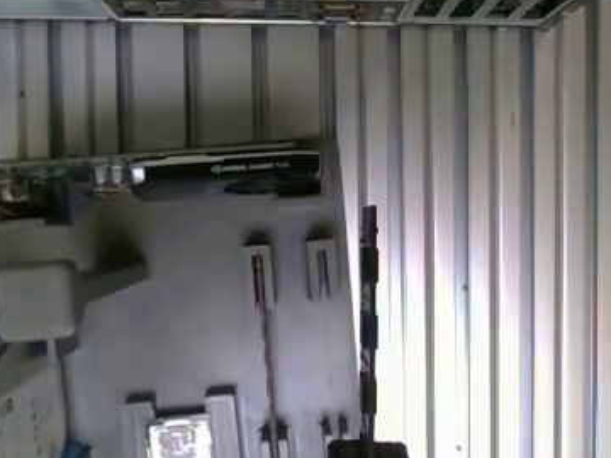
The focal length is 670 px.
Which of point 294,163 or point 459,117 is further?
point 459,117

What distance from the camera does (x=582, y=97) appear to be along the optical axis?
1.305 ft

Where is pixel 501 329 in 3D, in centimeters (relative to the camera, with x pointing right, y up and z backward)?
(11.8, -6.1, -40.0)

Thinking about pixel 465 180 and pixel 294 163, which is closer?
pixel 294 163

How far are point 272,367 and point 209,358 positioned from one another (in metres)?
0.04

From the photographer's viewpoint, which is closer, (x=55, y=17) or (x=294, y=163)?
(x=294, y=163)

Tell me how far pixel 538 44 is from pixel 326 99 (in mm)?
130

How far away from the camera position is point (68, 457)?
37.7cm

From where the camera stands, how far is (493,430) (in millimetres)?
402

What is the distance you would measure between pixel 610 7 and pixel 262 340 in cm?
28.4

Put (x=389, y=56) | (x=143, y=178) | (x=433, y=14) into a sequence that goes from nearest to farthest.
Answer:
(x=143, y=178) < (x=433, y=14) < (x=389, y=56)

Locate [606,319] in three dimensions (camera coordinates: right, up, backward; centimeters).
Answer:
(18.4, -5.6, -40.3)

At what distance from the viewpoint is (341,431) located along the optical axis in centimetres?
39.0

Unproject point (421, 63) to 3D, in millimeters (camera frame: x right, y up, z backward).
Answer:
(68, 96, -393)

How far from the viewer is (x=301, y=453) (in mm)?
393

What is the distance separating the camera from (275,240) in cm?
38.6

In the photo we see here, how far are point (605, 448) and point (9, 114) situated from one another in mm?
408

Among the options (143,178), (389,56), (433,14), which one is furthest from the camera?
(389,56)

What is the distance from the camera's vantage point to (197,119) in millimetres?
390

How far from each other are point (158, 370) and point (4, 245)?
0.11 meters

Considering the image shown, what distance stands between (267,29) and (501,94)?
14.2 centimetres

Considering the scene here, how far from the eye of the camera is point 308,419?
39.2 centimetres

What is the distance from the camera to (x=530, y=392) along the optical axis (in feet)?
1.32
